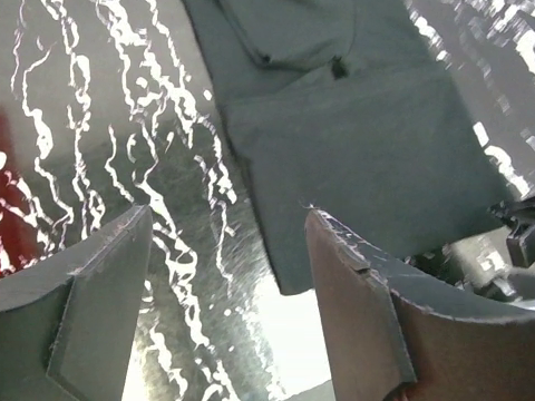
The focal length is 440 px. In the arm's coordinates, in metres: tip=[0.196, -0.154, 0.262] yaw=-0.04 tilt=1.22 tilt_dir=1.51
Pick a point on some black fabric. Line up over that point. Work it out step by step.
Black fabric: pixel (348, 124)
Where the gripper would land: (214, 286)
Offset right in the image ≈ 0.129 m
Offset up in the image ≈ 0.157 m
Image right, in the arm's axes = (cos(yaw), sin(yaw)) = (cos(-0.04), sin(-0.04)) = (0.999, -0.040)
Image up, in the arm's axes = (-sin(yaw), cos(yaw)) = (0.040, 0.999)
Move = offset right × image right + offset up × image up = 0.129 × (0.999, -0.040) + 0.157 × (0.040, 0.999) = (0.135, 0.152) m
Target = tip + move = (0.196, -0.154) + (0.135, 0.152) = (0.331, -0.002) m
Length of the move = √(0.135² + 0.152²) = 0.203 m
Lined up before the move (within 0.02 m)? 0.203 ≥ 0.02, so no
